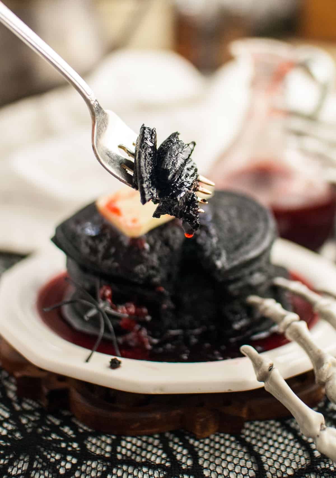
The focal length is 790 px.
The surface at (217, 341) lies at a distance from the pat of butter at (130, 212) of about 2.8 inches.
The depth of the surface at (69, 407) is 13.5 inches.
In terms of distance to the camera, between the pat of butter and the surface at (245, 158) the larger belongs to the surface at (245, 158).
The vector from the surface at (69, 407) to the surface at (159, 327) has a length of 2.2 inches.
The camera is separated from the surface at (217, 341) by 14.2 inches.
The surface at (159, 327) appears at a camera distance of 14.4 inches.
